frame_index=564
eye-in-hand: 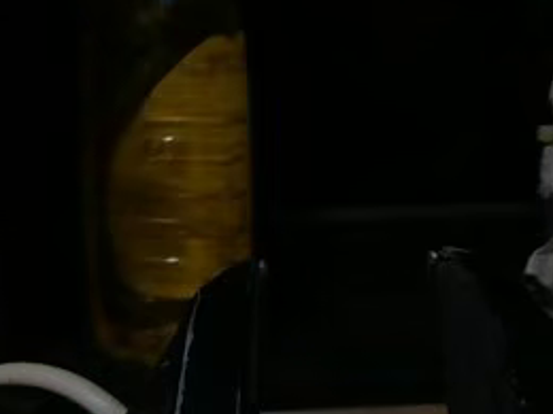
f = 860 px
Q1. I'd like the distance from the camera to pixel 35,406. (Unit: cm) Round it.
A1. Approx. 41 centimeters

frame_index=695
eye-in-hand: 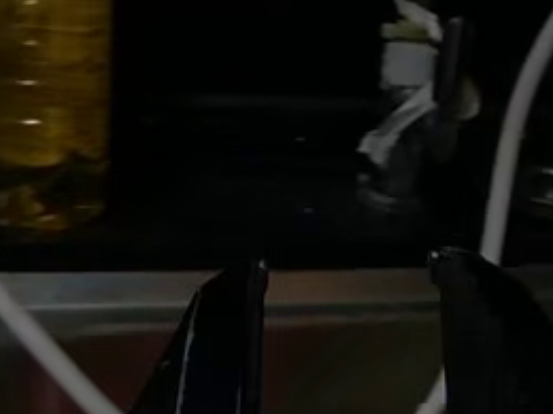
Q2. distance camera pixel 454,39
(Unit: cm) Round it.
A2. Approx. 44 centimeters

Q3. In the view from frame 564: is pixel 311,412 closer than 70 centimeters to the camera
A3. Yes

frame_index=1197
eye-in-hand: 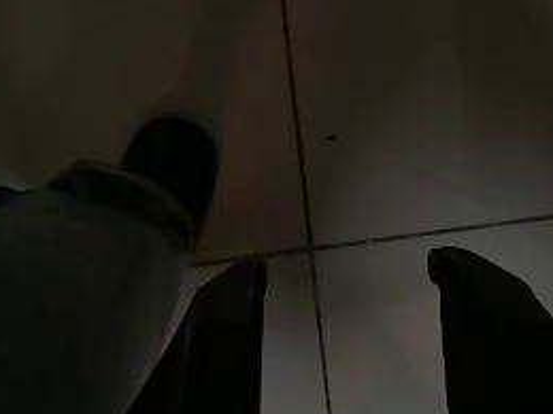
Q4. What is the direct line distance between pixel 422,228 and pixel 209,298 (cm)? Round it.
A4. Approx. 58 centimeters

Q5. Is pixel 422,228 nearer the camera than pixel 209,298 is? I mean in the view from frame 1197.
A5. No

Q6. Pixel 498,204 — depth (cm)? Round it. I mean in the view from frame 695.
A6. Approx. 47 centimeters

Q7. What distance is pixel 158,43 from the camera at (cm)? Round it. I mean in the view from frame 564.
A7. Approx. 41 centimeters

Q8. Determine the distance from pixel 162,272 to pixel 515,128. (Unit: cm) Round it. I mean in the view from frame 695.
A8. Approx. 20 centimeters

